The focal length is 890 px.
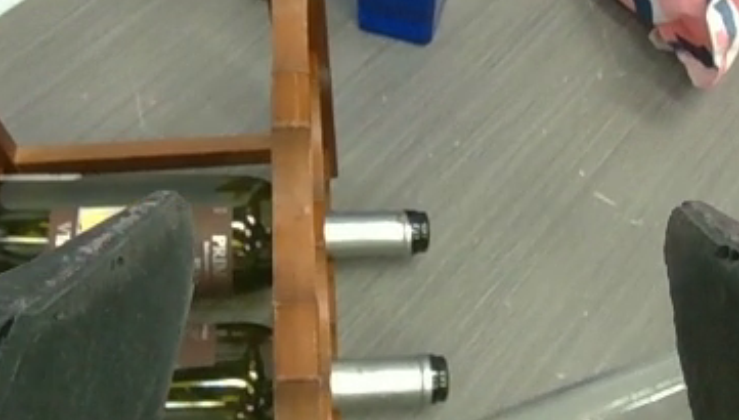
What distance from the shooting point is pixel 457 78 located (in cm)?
65.5

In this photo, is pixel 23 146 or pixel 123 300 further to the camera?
pixel 23 146

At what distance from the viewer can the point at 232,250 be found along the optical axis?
0.523 metres

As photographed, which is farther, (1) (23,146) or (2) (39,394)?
(1) (23,146)

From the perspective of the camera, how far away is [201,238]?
0.517 metres

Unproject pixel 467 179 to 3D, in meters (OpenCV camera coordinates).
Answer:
(0.069, -0.022, 0.618)

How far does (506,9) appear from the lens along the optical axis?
26.94 inches

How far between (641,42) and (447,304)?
266mm

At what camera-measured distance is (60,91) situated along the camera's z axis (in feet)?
2.138

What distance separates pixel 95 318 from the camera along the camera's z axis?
0.113 meters

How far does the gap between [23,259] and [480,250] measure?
278 millimetres

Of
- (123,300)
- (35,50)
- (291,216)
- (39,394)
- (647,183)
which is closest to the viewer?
(39,394)

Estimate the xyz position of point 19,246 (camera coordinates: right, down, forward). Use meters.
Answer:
(-0.194, 0.019, 0.514)

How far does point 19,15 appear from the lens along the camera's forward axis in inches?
26.90

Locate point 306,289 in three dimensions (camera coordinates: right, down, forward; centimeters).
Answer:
(-2.1, 2.7, 31.6)

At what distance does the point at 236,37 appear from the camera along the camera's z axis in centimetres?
67.2

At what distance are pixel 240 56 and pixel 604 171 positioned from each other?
0.282 meters

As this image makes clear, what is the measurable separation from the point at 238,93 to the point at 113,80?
92 millimetres

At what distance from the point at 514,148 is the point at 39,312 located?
55.1 centimetres

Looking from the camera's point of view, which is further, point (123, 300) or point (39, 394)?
point (123, 300)

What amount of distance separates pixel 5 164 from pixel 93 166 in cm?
5.3

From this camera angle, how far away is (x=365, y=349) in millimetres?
567

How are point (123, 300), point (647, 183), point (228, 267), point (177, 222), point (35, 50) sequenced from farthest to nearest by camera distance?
point (35, 50) > point (647, 183) > point (228, 267) > point (177, 222) > point (123, 300)
